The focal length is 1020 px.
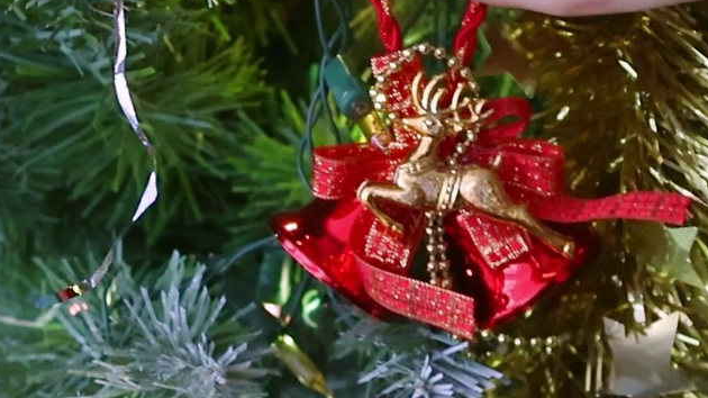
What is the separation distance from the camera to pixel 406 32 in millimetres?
485

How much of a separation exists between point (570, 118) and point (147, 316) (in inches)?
7.4

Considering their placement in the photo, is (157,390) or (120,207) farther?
(120,207)

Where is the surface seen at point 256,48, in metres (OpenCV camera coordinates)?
(-0.05, -0.08, 0.53)

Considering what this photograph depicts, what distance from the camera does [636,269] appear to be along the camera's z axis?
41 cm

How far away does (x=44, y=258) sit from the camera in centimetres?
54

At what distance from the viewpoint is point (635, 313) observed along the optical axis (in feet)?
1.35

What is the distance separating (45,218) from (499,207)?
10.3 inches

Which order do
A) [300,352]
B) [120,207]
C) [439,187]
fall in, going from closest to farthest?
[439,187], [300,352], [120,207]

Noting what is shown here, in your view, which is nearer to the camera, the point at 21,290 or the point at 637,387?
the point at 637,387

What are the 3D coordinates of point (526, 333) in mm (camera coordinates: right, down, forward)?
(70, 55, 424)

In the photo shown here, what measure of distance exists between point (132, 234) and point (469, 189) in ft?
0.77

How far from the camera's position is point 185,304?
411 millimetres

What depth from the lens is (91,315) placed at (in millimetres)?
425

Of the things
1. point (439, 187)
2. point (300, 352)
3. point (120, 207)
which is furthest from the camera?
point (120, 207)

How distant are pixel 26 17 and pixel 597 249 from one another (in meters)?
0.25

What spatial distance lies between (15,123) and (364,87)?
19 cm

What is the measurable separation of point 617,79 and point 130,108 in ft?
0.62

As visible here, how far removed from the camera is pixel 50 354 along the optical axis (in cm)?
46

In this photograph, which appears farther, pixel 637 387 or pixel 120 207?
pixel 120 207

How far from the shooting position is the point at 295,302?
0.46 m

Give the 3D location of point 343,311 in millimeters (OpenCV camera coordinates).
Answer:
(-5, 48, 438)

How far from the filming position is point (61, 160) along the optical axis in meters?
0.49
